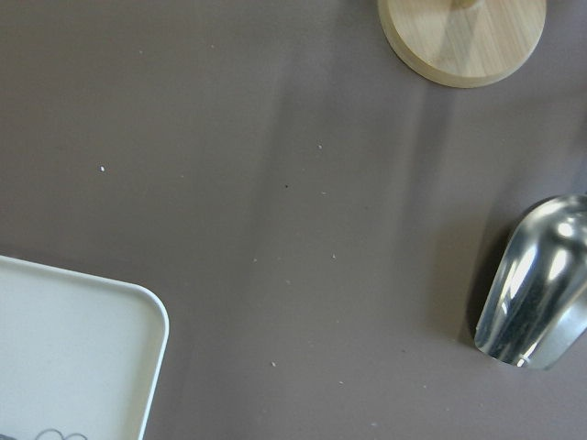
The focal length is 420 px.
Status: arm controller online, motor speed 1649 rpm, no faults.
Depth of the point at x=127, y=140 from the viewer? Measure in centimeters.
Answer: 34.6 cm
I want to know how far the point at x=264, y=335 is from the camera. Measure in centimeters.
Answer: 34.3 cm
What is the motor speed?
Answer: 1649 rpm
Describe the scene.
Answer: A brownish-grey surface with small specks and crumbs scattered on it is seen from above. A shiny metal scoop is at the right edge, and a round wooden piece is at the top right. Part of a pale tray with rounded corners sits at the lower left, with something partly visible at its bottom.
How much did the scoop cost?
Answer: Can't tell from the photo.
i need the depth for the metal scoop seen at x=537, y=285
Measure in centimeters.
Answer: 33.7 cm
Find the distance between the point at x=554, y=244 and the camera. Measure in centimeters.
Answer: 33.7 cm
